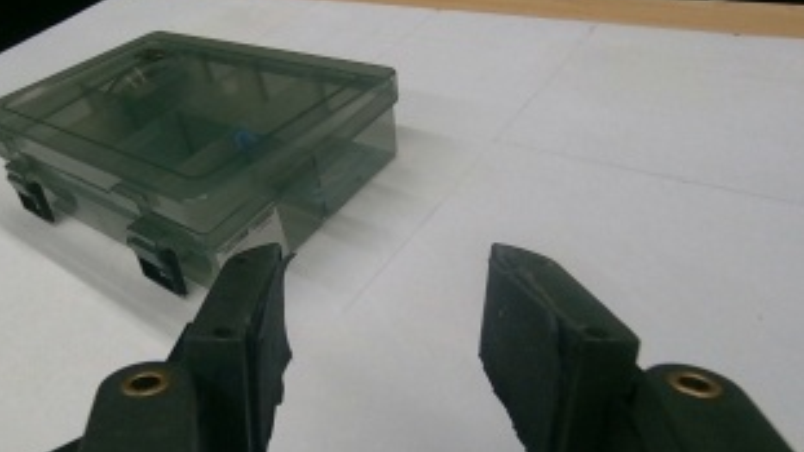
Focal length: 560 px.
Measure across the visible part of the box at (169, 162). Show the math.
Real span ≈ 20.3 cm
Opposite edges: (40, 216), (392, 71)
Span in the image = sqrt((392 - 40)^2 + (216 - 71)^2) = 381 px
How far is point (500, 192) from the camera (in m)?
0.27
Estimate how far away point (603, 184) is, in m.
0.26
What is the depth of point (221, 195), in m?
0.21
